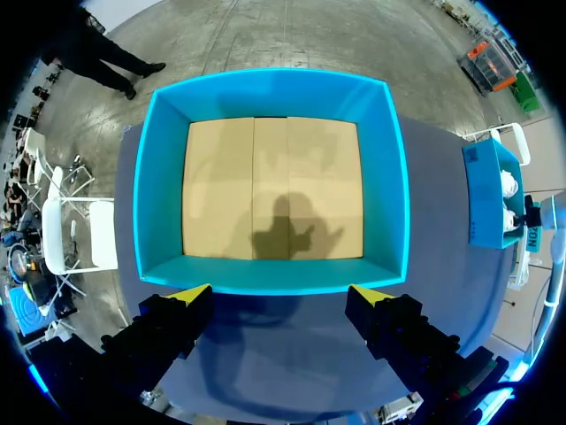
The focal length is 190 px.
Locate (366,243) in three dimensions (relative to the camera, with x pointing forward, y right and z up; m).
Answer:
(0.326, 0.161, -0.051)

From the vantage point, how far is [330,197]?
340 mm

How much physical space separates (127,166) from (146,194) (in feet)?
0.79

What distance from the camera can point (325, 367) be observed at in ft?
1.13

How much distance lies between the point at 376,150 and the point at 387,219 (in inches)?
4.59

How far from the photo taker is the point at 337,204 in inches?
13.38

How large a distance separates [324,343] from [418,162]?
0.48 metres

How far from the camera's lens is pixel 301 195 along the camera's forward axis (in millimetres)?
340

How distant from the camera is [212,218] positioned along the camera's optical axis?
0.34 meters

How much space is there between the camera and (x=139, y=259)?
0.20 m

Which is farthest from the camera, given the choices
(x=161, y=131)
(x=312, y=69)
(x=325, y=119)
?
(x=325, y=119)

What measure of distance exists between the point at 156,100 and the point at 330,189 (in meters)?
0.35

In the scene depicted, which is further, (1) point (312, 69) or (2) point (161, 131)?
(2) point (161, 131)

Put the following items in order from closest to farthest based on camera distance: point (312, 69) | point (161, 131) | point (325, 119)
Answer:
1. point (312, 69)
2. point (161, 131)
3. point (325, 119)

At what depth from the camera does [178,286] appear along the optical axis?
0.669 feet

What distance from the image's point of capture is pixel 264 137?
0.34 meters

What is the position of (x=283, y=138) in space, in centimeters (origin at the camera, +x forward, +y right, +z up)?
(33.8, 0.4, 15.1)

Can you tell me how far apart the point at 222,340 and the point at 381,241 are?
388 mm

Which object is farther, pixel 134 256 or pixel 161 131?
pixel 134 256

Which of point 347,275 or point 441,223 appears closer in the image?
point 347,275

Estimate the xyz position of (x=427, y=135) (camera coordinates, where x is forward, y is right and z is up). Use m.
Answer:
(0.344, 0.385, 0.216)

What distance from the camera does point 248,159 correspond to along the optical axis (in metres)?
0.34

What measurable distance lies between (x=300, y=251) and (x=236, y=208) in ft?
0.47
